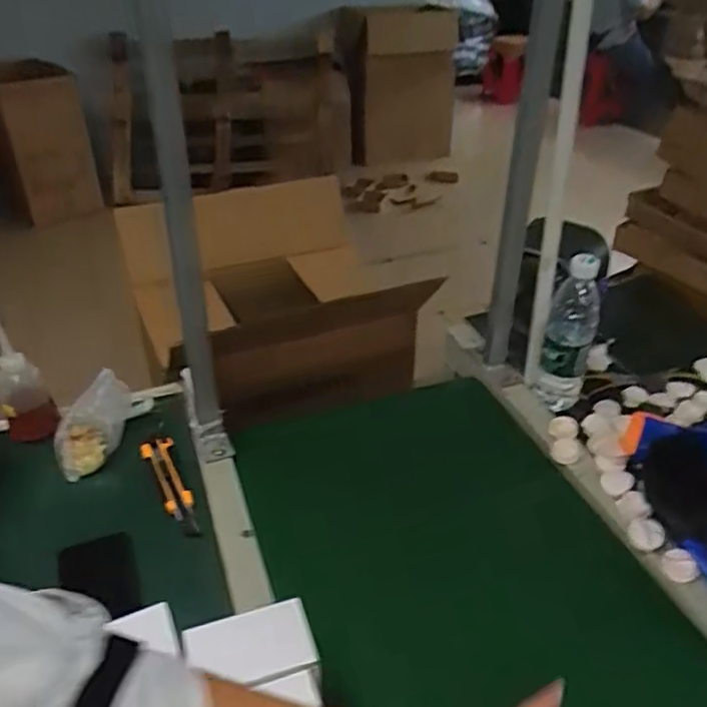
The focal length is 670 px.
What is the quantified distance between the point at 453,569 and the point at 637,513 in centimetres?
33.1

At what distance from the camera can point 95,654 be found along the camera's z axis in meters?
0.301

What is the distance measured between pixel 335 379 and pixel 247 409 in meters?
0.200

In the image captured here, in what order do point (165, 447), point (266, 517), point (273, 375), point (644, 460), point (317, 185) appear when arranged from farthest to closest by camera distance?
point (317, 185) > point (273, 375) > point (266, 517) > point (165, 447) > point (644, 460)

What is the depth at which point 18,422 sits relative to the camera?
90.5 cm

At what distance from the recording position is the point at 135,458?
2.865 ft

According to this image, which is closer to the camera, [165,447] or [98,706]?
[98,706]

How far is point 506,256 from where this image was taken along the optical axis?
100.3 centimetres

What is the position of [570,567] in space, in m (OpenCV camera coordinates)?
(0.327, 0.322, 1.003)

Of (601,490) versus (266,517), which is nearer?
(601,490)

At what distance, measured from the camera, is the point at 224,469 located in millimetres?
864

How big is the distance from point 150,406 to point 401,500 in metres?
0.394

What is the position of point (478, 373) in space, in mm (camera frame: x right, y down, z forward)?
(202, 32, 1076)

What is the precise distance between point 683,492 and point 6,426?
860mm

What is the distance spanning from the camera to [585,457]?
2.889 ft

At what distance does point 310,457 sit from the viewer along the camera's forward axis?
0.965m

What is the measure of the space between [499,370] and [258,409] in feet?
1.652

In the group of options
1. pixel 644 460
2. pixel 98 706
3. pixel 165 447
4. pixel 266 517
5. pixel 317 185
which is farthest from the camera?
pixel 317 185

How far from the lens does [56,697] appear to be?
28.4cm

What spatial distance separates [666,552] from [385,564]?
1.351ft

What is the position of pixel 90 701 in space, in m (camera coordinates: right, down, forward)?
(-0.115, 0.152, 0.291)

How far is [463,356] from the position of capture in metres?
1.142

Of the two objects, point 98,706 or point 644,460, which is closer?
point 98,706
